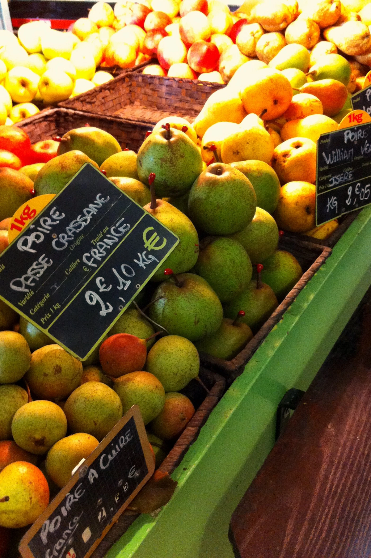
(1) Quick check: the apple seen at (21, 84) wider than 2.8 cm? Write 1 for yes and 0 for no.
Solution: 1
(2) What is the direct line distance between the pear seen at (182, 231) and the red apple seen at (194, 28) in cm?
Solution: 79.0 cm
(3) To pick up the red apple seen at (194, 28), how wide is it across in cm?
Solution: 7.1 cm
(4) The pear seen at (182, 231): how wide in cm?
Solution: 7.0 cm
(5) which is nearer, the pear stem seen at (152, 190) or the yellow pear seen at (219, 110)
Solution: the pear stem
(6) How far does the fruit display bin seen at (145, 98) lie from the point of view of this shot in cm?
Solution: 136.6 cm
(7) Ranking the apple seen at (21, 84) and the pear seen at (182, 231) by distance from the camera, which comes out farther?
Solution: the apple
